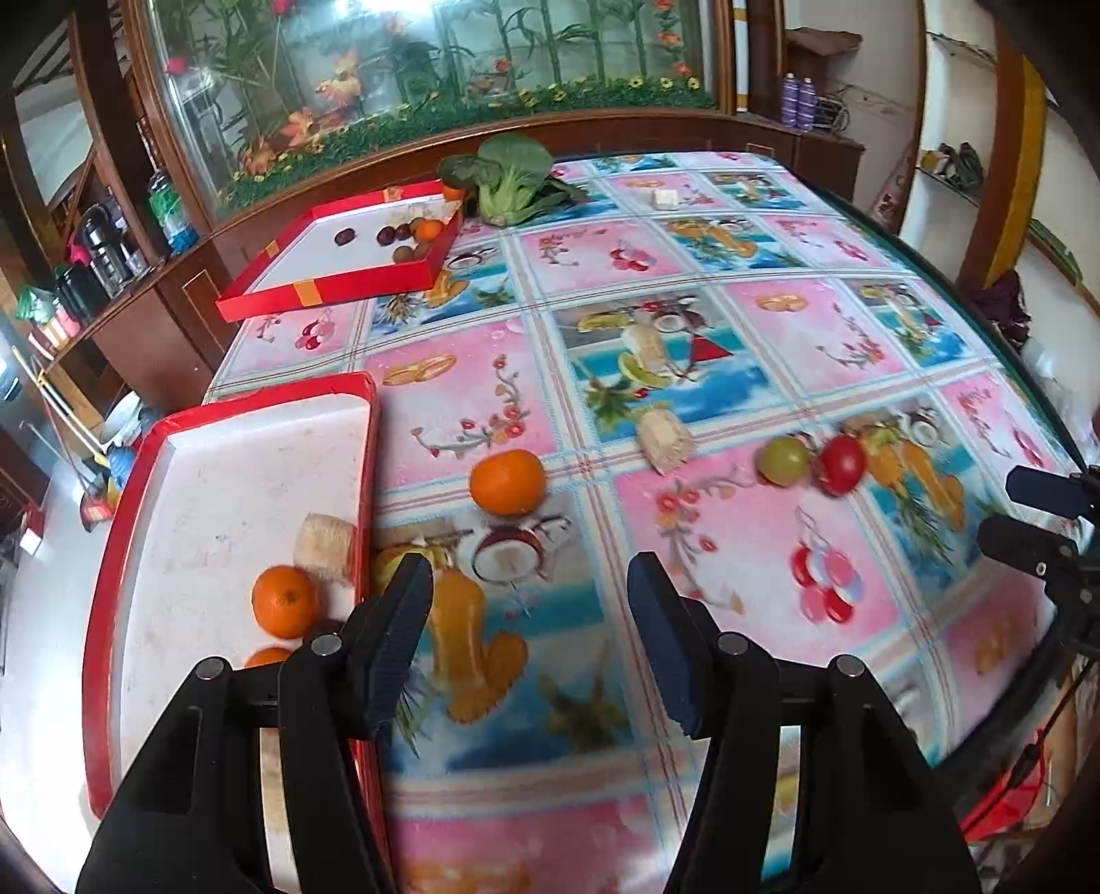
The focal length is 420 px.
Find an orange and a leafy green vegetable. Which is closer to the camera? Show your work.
Orange: pixel (506, 482), depth ~ 18.8 cm
Leafy green vegetable: pixel (509, 169), depth ~ 36.9 cm
Comparison: 18.8 < 36.9
Answer: orange
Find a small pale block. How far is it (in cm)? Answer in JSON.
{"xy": [666, 200], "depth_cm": 39.6}
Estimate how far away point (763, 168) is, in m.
0.478
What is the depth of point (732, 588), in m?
0.168
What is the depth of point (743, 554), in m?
0.177
